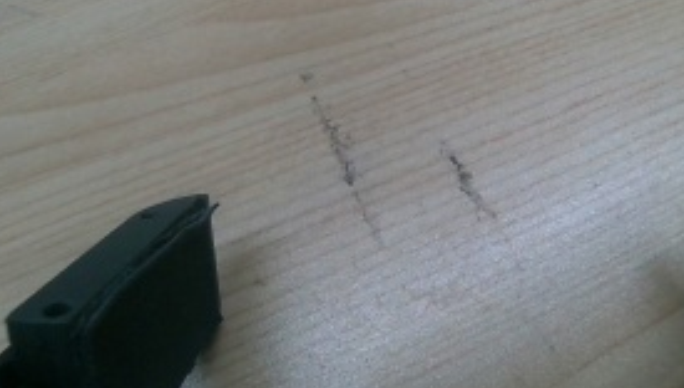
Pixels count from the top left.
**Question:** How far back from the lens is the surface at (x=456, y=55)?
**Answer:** 12.0 cm

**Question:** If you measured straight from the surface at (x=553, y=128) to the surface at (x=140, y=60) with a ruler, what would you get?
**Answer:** 9.4 cm

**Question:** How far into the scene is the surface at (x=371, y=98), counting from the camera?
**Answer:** 11.8 cm

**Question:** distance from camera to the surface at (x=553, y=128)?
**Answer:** 11.0 cm

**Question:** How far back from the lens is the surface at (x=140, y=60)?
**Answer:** 12.9 cm

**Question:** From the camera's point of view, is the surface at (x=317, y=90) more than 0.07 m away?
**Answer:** Yes

